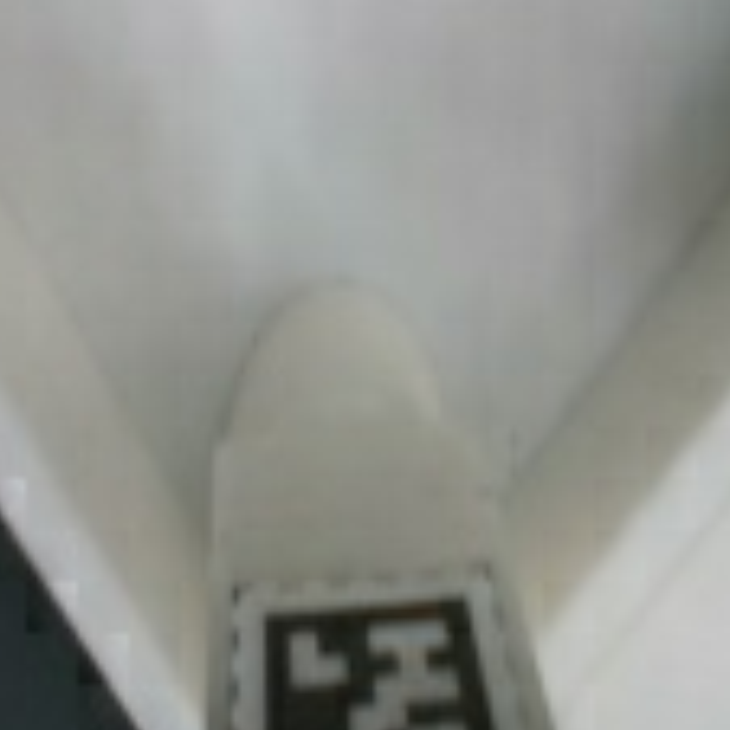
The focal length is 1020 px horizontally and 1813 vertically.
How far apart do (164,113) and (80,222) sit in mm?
15

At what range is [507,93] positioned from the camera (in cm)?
14.3

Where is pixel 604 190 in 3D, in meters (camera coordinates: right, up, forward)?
(0.034, 0.014, 0.146)

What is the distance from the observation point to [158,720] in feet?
0.421

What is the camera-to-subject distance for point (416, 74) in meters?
0.141

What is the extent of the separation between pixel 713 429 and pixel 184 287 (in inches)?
2.82

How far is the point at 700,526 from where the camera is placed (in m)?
0.128

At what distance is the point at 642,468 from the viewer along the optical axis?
13.1 cm

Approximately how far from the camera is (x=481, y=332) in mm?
149

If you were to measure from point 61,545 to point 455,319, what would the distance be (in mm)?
58

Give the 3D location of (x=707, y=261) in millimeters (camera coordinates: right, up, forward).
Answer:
(47, 8, 143)

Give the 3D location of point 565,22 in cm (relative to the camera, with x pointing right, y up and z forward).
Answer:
(2.7, 2.6, 14.1)

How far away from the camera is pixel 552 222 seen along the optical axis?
146 millimetres

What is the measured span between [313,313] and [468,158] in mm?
25

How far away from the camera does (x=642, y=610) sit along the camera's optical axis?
0.130 meters

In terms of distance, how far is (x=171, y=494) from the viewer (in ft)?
0.491

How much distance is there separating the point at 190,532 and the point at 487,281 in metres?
0.048

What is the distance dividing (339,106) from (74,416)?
1.68 inches
